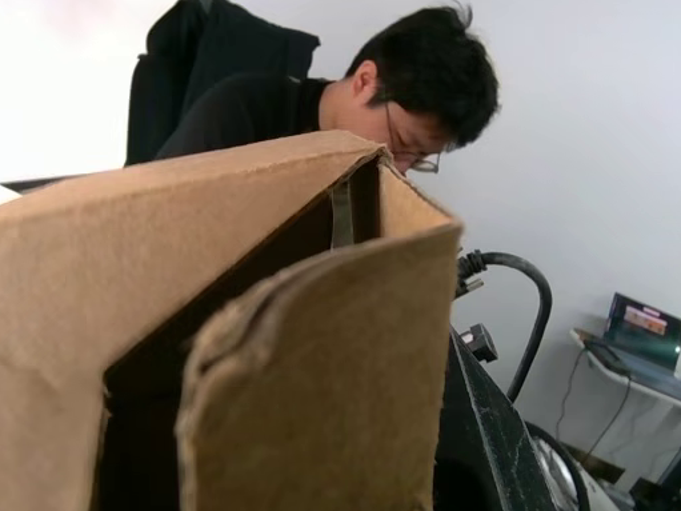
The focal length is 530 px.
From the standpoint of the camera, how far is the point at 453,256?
0.207ft

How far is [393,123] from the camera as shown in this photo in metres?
0.838

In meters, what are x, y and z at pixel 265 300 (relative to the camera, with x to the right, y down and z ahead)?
(-0.008, 0.005, 0.055)

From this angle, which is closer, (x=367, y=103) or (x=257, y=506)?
(x=257, y=506)

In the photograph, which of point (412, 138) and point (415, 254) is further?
point (412, 138)

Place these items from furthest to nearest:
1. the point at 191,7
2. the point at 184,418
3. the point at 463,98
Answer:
the point at 191,7 → the point at 463,98 → the point at 184,418

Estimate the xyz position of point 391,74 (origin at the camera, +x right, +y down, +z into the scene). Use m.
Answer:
(0.078, -0.281, 0.815)

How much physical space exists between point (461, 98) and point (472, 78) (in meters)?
0.033

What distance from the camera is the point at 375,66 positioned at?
0.828 metres

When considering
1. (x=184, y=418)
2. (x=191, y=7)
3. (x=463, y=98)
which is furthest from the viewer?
(x=191, y=7)

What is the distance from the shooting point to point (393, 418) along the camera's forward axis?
6.1 centimetres

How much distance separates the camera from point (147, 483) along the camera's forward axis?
0.199ft

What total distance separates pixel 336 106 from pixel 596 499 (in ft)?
2.369

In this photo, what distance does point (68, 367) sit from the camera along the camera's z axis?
0.206 ft

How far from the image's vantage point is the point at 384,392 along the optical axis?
0.198 feet

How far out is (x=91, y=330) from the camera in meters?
0.064

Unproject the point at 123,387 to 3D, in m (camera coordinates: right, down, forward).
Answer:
(-0.025, 0.015, 0.060)

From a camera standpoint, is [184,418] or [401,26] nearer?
[184,418]

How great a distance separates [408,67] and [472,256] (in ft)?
2.060

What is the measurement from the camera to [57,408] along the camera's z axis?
0.201 feet

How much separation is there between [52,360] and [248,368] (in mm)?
28
